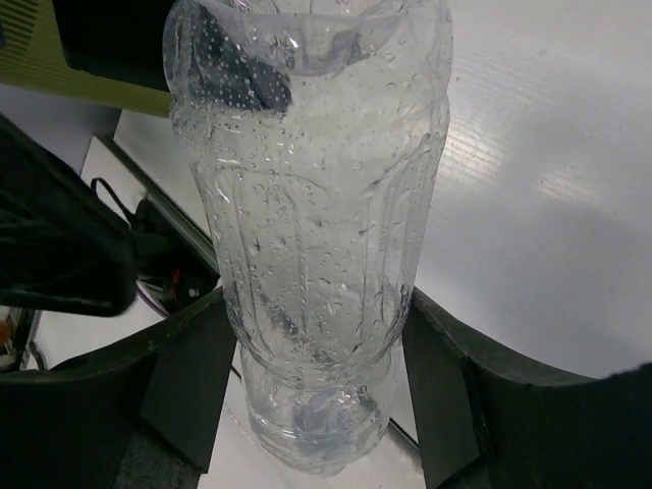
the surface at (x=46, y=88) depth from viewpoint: 40 centimeters
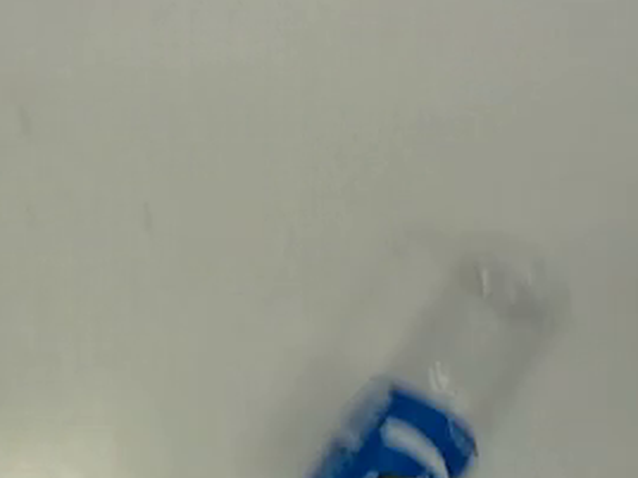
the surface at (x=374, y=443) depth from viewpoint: 44 centimeters
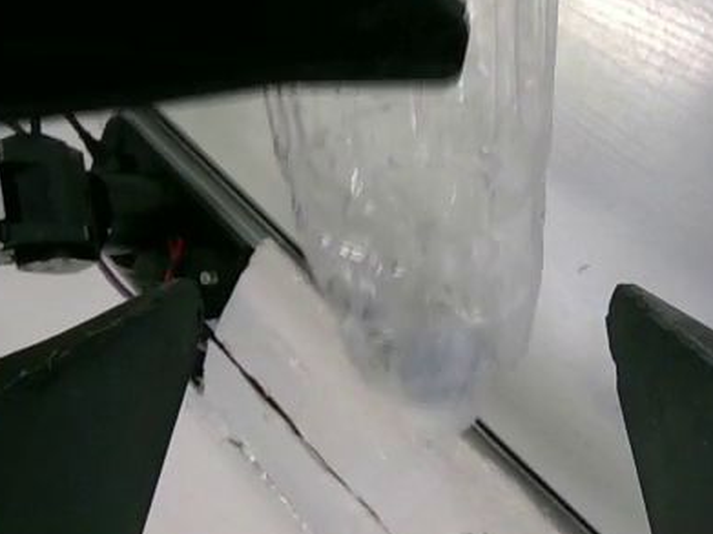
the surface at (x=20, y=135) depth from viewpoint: 46 centimeters
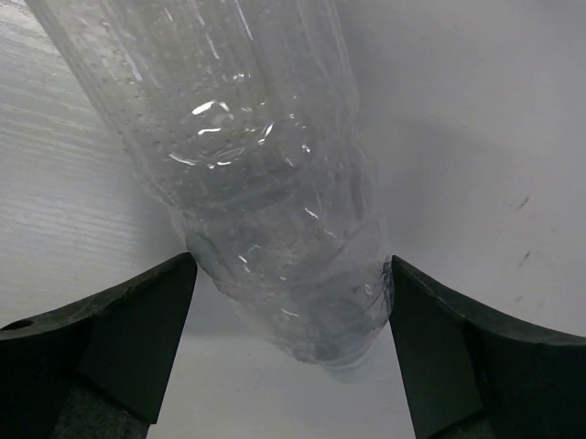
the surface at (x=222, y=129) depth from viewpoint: 12 centimeters
